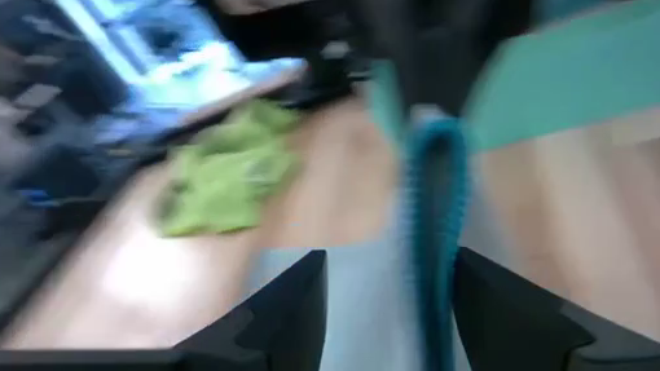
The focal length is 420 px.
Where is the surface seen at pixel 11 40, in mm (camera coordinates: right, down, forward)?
(-2443, -1110, 3307)

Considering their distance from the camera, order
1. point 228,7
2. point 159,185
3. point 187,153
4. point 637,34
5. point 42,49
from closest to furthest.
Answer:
point 228,7
point 637,34
point 187,153
point 159,185
point 42,49

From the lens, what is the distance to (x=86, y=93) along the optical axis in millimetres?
3625

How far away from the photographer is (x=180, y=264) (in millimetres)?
424

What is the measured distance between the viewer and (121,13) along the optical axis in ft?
12.43

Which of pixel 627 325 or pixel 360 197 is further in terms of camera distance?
pixel 360 197

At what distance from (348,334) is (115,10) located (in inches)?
169.63

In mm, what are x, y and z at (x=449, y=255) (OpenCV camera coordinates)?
(29, 17, 100)

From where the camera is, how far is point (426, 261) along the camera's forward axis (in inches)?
3.95

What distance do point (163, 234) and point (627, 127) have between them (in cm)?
45.6

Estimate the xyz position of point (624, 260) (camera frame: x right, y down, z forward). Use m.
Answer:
(0.156, 0.040, 0.213)

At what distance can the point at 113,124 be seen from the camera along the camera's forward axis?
371.3 centimetres

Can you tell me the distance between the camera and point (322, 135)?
491mm

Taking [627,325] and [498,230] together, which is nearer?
[627,325]

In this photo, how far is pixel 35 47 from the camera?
342.3cm

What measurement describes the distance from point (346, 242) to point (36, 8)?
4230mm

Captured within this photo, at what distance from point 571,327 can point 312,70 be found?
51.6 centimetres

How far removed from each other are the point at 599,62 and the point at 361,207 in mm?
200

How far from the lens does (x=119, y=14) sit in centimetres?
378.7

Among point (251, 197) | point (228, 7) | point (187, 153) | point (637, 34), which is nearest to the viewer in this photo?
point (228, 7)

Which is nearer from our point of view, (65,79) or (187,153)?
(187,153)

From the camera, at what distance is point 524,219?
0.26 meters
